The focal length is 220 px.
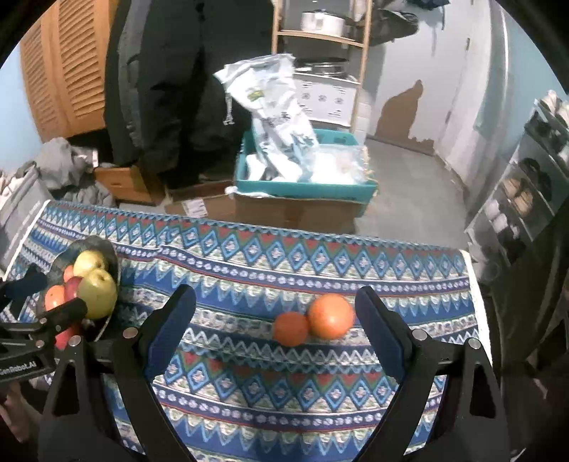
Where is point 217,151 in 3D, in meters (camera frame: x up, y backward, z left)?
(0.247, -0.643, 0.181)

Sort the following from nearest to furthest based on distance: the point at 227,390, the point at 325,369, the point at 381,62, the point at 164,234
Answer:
the point at 227,390 → the point at 325,369 → the point at 164,234 → the point at 381,62

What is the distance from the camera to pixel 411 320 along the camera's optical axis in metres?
0.281

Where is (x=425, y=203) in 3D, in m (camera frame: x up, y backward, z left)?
(0.147, -1.025, -0.848)

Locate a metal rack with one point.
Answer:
[526, 184]

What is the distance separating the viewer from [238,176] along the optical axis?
0.498 meters

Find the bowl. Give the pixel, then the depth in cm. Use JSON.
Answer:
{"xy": [109, 253], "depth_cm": 29.7}

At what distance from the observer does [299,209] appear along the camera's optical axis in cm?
55.0

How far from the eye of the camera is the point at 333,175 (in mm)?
525

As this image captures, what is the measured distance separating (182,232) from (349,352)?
12.41 inches

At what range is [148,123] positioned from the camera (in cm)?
45.6

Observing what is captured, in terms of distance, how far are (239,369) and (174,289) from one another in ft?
0.478

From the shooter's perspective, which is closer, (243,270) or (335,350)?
(335,350)

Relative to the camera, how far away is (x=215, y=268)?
1.066 feet

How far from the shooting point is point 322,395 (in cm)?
22.1

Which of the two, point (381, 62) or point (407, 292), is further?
point (381, 62)

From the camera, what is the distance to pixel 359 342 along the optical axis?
269 mm

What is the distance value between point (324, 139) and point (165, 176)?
25.57 inches

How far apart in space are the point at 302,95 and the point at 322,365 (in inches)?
27.60
